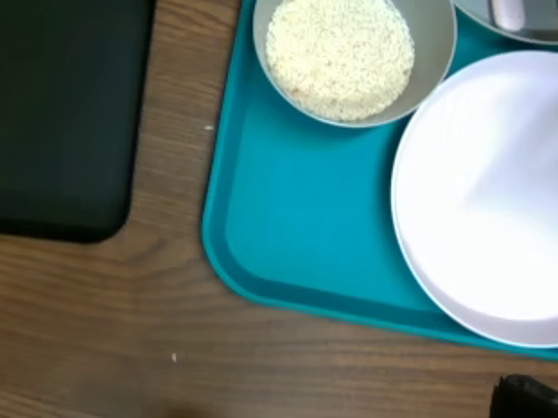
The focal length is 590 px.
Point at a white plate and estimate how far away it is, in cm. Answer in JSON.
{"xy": [523, 261], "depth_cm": 37.8}
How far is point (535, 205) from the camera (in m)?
0.381
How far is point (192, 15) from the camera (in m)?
0.394
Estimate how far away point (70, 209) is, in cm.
38.3
